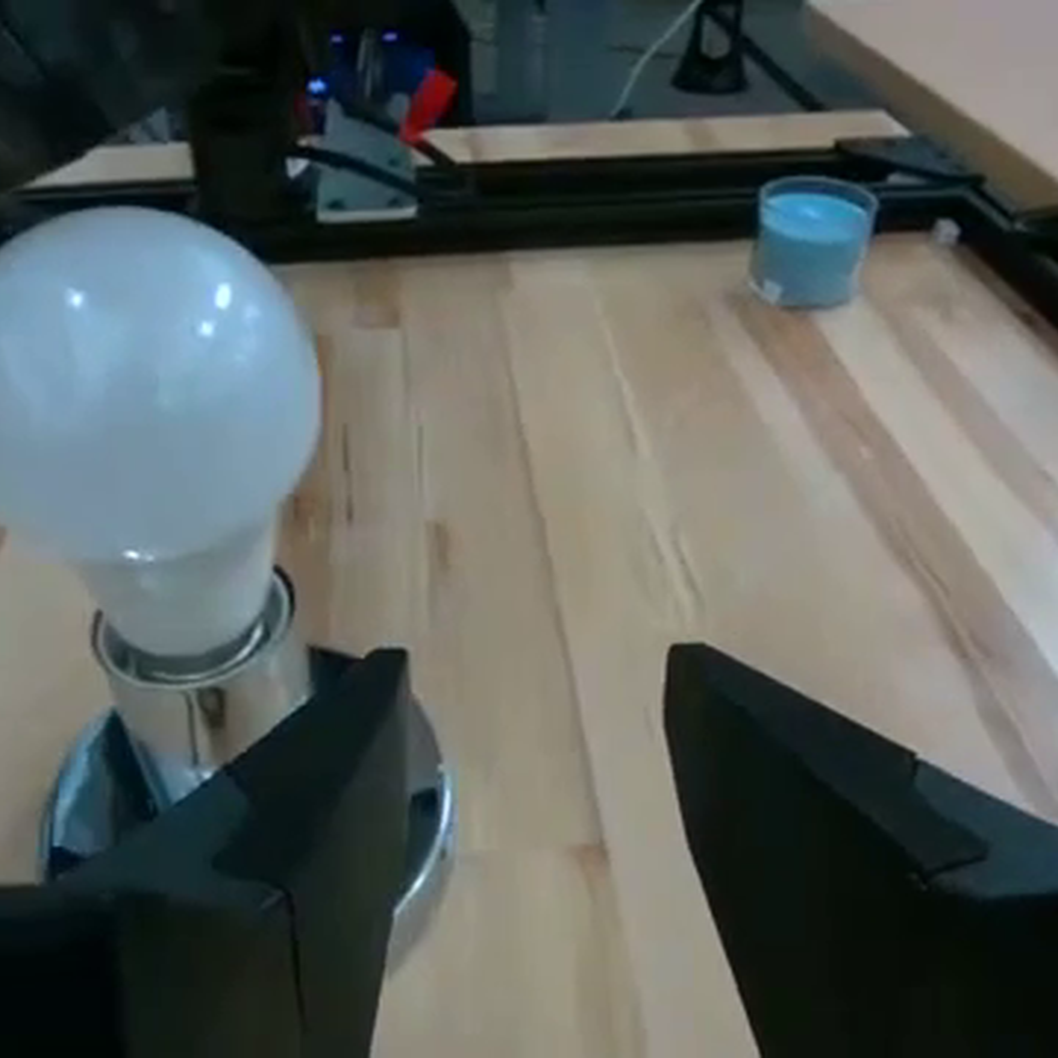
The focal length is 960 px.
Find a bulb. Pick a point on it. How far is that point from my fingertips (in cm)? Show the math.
Where the fingertips would meet: at (570, 684), depth ≈ 10.9 cm
Bulb: at (124, 351), depth ≈ 13.6 cm
Forward = object depth - fingertip depth = 13.6 - 10.9 = 2.7 cm
Right of the fingertips ≈ -6.1 cm
Down from the fingertips ≈ -4.3 cm
Total distance = √(forward² + right² + down²) = √(2.7² + (-6.1)² + (-4.3)²) = 7.9 cm
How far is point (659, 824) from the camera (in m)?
0.238
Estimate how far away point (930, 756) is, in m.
0.252
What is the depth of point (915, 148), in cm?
52.4
